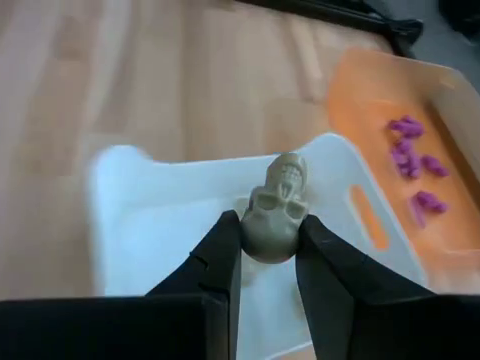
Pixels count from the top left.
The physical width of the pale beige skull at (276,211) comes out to 0.7 in.
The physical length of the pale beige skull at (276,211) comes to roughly 1.3 in.
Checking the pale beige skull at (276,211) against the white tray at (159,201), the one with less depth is the pale beige skull.
